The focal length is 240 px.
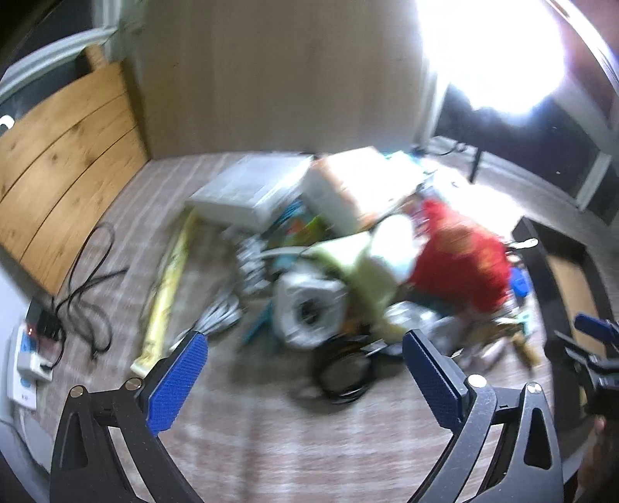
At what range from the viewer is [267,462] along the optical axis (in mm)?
140

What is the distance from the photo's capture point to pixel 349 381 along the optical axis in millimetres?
186

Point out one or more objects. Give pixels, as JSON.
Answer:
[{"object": "wooden panel", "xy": [65, 170]}]

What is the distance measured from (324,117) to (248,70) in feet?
0.494

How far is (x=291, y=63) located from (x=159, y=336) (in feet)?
1.341

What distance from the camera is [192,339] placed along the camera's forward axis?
0.311 ft

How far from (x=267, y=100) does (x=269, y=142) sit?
0.248 ft

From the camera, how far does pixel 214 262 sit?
0.257 m

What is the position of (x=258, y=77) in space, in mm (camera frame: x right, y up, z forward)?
(-75, 291, 286)

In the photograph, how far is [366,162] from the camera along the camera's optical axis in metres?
0.251

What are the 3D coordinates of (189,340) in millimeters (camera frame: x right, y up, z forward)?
(-52, -35, 93)

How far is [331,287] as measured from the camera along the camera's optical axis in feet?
0.578

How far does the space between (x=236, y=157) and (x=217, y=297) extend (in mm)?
271

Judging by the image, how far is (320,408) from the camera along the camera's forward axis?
0.171 meters

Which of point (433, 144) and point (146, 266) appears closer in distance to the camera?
point (146, 266)

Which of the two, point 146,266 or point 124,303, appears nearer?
point 124,303

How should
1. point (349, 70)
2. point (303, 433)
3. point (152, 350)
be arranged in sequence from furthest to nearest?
point (349, 70)
point (152, 350)
point (303, 433)

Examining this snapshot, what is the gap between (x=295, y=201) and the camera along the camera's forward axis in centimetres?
27.1
